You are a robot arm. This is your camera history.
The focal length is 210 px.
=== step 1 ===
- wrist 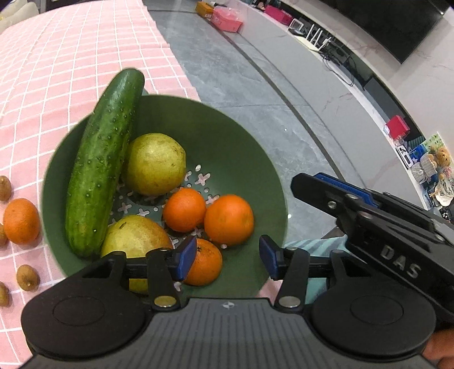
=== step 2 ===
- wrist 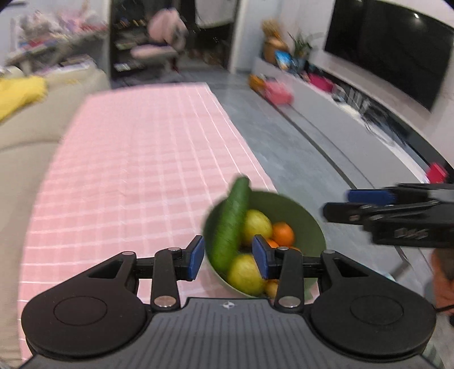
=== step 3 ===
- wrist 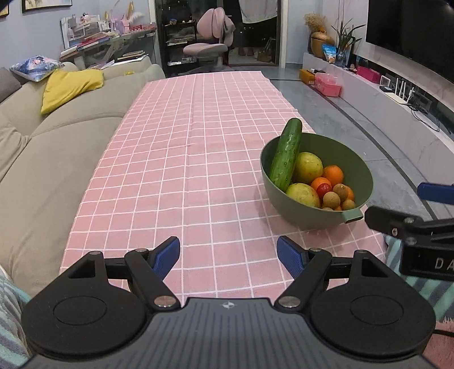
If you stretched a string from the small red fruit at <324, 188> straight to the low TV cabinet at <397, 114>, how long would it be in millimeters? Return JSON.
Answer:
{"answer_mm": 1471}
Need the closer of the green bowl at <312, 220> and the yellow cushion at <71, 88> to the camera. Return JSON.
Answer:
{"answer": "green bowl"}
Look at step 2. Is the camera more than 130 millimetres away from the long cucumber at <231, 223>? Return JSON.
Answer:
{"answer": true}
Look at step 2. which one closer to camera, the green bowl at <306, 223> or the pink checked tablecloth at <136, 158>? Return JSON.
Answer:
{"answer": "green bowl"}
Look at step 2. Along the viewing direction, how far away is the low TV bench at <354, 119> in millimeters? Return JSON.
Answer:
{"answer_mm": 1299}
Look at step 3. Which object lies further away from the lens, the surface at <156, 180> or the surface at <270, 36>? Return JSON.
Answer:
{"answer": "surface at <270, 36>"}
